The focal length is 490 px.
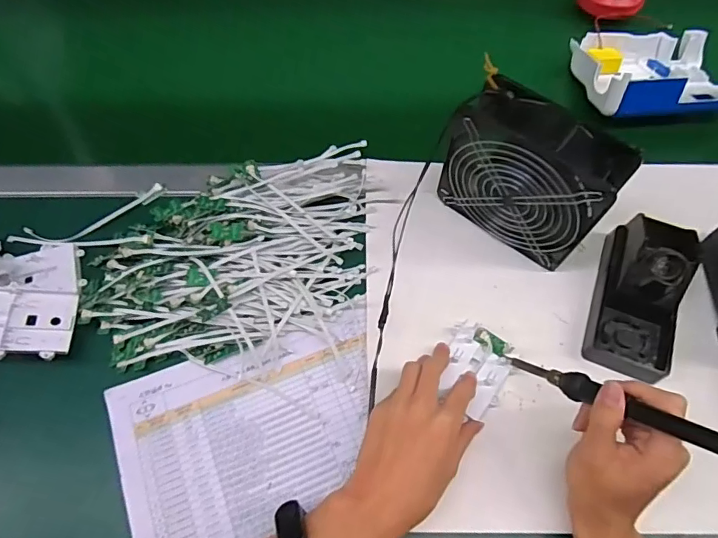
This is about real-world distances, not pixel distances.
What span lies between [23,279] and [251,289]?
232 mm

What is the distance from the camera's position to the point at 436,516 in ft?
1.31

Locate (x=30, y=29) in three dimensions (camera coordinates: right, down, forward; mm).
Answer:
(-607, -442, 894)

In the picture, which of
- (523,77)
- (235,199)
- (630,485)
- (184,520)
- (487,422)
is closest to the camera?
(630,485)

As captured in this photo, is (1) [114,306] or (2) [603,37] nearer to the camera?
(1) [114,306]

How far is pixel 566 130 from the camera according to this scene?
0.40 meters

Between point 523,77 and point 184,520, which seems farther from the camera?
point 523,77

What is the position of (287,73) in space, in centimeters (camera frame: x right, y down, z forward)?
(-14.4, -39.5, 98.1)

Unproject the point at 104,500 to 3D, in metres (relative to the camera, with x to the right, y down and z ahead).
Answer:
(-0.240, 0.218, 0.455)

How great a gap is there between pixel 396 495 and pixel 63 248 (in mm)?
410

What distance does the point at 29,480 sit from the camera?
1.436 ft

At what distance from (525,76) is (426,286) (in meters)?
0.43

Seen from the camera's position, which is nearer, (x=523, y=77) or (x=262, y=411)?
(x=262, y=411)

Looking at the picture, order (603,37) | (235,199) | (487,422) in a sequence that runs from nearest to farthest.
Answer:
(487,422), (235,199), (603,37)

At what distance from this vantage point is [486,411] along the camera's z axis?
0.44 m

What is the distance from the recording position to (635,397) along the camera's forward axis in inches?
13.74

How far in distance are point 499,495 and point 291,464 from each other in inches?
7.02

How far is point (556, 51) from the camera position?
28.09 inches

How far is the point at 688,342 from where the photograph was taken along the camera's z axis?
1.609ft

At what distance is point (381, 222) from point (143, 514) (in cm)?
34.9

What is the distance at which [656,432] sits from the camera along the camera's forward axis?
0.34 metres

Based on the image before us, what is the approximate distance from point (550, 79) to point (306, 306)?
1.739ft

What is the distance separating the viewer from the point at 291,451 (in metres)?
0.43
